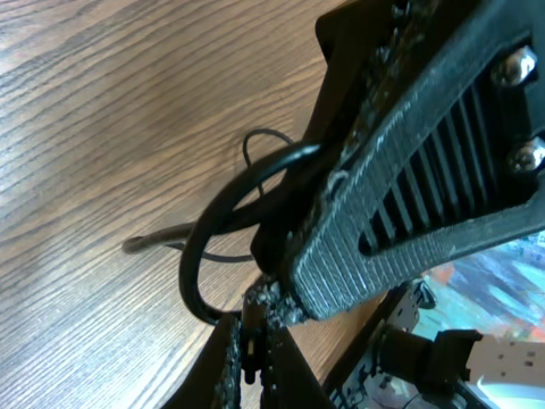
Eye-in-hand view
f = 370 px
Query: Which one is more distant from the lens: the surface at (25,225) or the surface at (165,285)?
Result: the surface at (165,285)
Query: depth from camera for the surface at (338,280)
Result: 7.1cm
Query: The surface at (139,241) is how far from the camera?
Result: 30.5cm
Query: farther from camera: the surface at (186,174) or the surface at (97,138)?
Result: the surface at (186,174)
Query: How far does the surface at (252,272) lie from the point of view of this shot?
Result: 39.4cm
